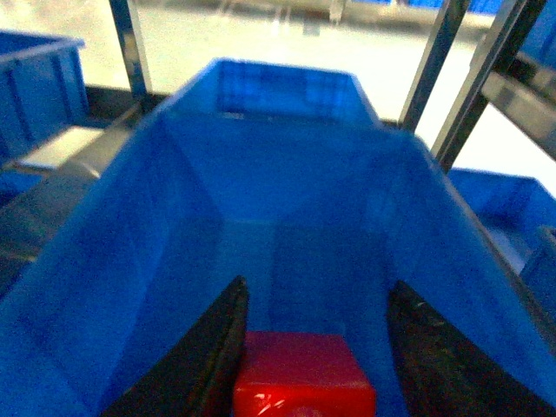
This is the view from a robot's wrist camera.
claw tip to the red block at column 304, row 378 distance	0.03 m
